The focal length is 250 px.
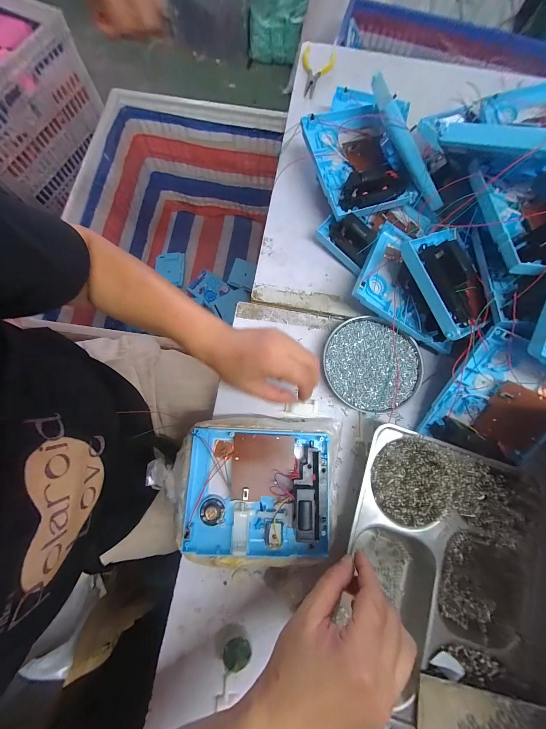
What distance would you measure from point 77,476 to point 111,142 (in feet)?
3.62

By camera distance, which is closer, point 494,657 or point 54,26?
point 494,657

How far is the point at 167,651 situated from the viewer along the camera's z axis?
28.6 cm

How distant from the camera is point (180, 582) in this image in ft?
0.97

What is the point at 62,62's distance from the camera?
95.5cm

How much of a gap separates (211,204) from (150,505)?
4.108 feet

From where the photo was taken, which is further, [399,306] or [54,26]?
[54,26]

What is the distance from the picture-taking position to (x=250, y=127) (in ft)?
2.77

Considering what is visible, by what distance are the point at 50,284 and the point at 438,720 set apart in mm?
565

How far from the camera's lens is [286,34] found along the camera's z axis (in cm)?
133.2

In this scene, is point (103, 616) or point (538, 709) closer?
point (538, 709)

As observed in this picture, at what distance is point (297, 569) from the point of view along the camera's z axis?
0.29 meters

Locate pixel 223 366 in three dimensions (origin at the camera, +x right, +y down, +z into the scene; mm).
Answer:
(-55, 3, 275)

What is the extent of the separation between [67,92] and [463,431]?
1750 millimetres

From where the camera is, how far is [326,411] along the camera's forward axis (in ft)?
1.16

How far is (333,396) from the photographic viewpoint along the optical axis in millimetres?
358

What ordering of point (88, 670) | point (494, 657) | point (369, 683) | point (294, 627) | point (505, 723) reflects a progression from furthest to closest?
1. point (88, 670)
2. point (494, 657)
3. point (505, 723)
4. point (294, 627)
5. point (369, 683)

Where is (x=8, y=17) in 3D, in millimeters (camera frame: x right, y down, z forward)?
(-1046, -1369, 982)

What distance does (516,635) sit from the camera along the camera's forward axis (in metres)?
0.28

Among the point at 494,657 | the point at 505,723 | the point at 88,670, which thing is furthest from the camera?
the point at 88,670

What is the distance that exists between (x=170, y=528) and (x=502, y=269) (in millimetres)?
599

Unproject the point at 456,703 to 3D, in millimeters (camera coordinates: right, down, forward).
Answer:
(181, 334, 245)

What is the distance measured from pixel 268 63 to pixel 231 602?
2391mm
